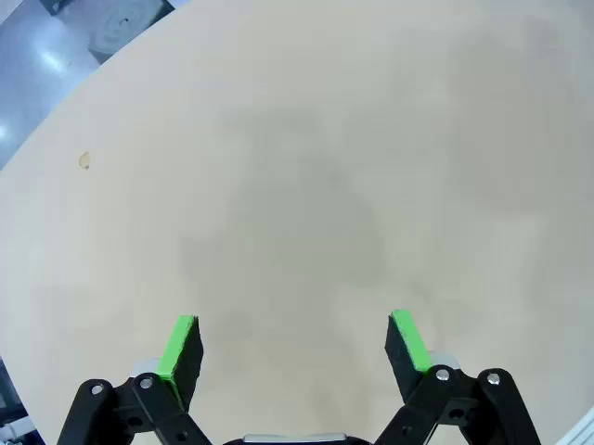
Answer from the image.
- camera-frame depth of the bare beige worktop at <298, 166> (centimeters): 26.1
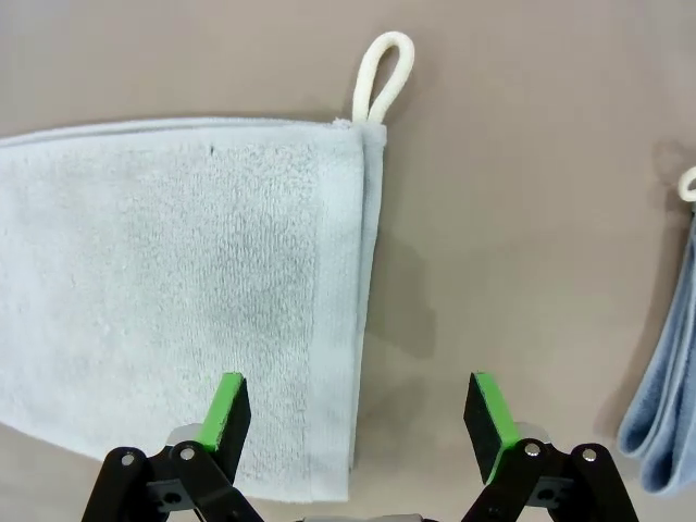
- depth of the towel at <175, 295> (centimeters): 15.8
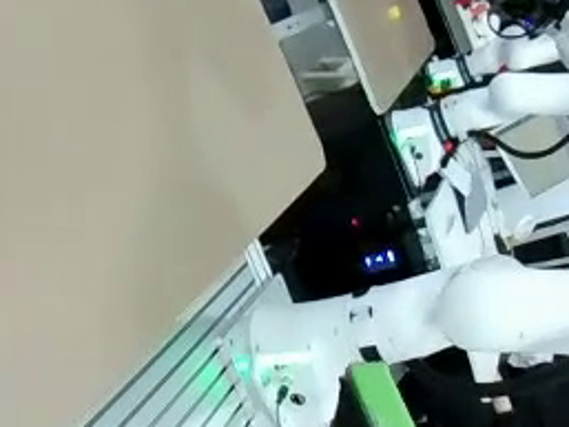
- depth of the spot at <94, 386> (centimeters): 63.5
